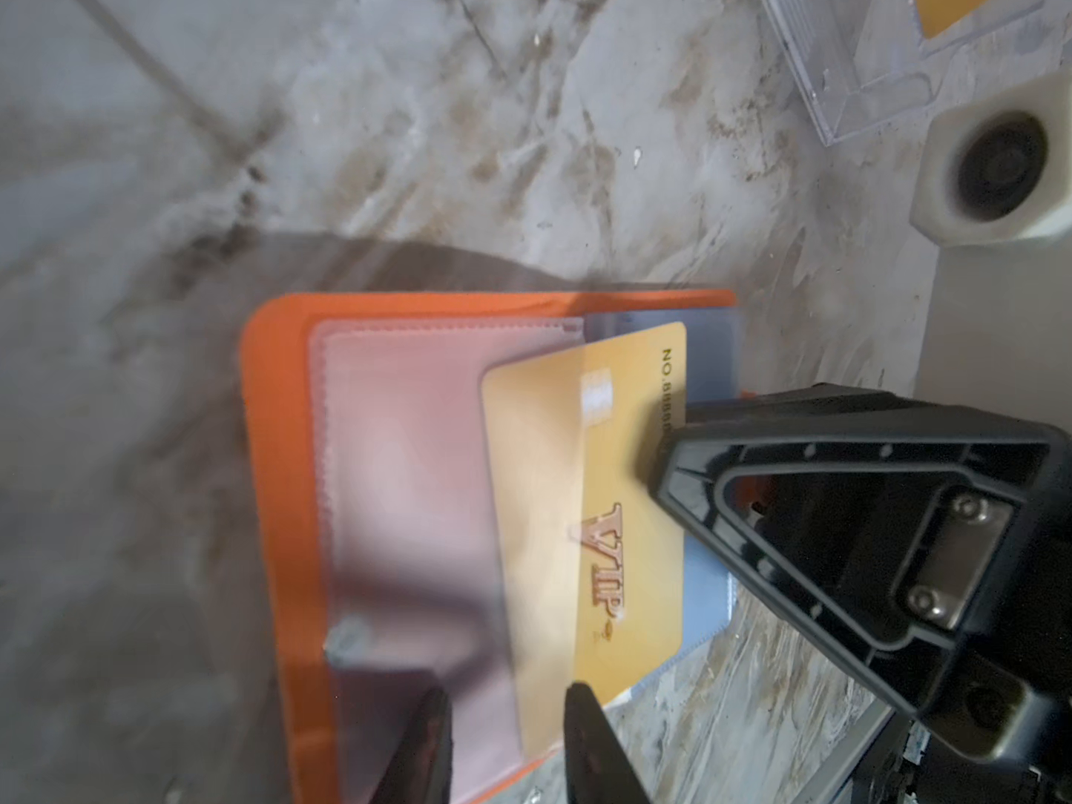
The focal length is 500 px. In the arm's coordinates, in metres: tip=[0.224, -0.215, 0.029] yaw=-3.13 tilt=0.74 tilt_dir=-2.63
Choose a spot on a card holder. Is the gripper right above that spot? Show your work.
Card holder: pixel (266, 468)
Spot straight below the gripper: (482, 705)
Offset right in the image ≈ -0.034 m
Offset up in the image ≈ 0.047 m
Image right, in the arm's axes = (cos(yaw), sin(yaw)) = (cos(-3.13), sin(-3.13)) = (-1.000, -0.012)
Image up, in the arm's axes = (-sin(yaw), cos(yaw)) = (0.012, -1.000)
Move = offset right × image right + offset up × image up = -0.034 × (-1.000, -0.012) + 0.047 × (0.012, -1.000) = (0.035, -0.047) m
New position = tip + move = (0.224, -0.215) + (0.035, -0.047) = (0.259, -0.262) m
Distance to move = √(0.035² + (-0.047)²) = 0.059 m
Lined up (within 0.02 m)? 0.059 ≥ 0.02, so no
